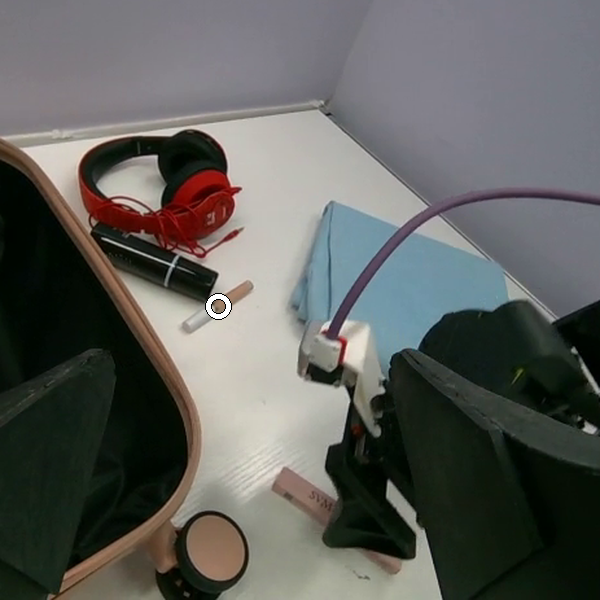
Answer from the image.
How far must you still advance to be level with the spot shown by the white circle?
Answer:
26.3 cm or so.
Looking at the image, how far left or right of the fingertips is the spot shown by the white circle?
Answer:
Roughly 5.1 cm to the left for the spot shown by the white circle.
